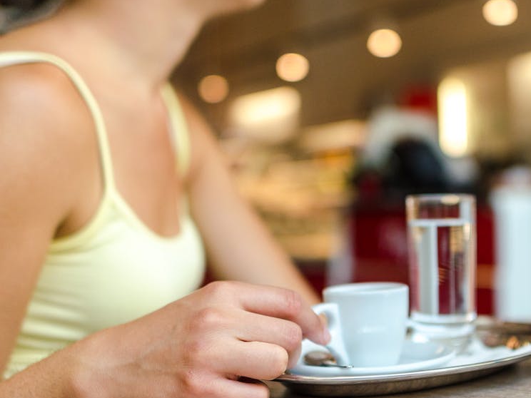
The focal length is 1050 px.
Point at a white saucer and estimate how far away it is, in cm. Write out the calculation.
Location: (404, 364)
Edges: (289, 371), (454, 356)
Size in the image = √((454 - 289)² + (371 - 356)²) = 166 px
Actual size ≈ 12.7 cm
Depth = focal length · actual size / size in the image = 1050 · 12.7 / 166 = 80.3 cm
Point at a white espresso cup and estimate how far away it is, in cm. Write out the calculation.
Location: (367, 320)
Edges: (337, 285), (398, 359)
Size in the image = √((398 - 337)² + (359 - 285)²) = 96 px
Actual size ≈ 7.5 cm
Depth = focal length · actual size / size in the image = 1050 · 7.5 / 96 = 82.0 cm
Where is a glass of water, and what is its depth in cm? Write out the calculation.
Location: (442, 263)
Edges: (440, 194), (444, 336)
Size in the image = √((444 - 440)² + (336 - 194)²) = 142 px
Actual size ≈ 12.7 cm
Depth = focal length · actual size / size in the image = 1050 · 12.7 / 142 = 93.9 cm
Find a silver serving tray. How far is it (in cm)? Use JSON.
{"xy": [434, 375], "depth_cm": 77.5}
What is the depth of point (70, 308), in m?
1.030
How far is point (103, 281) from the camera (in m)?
1.033
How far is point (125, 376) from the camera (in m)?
0.746
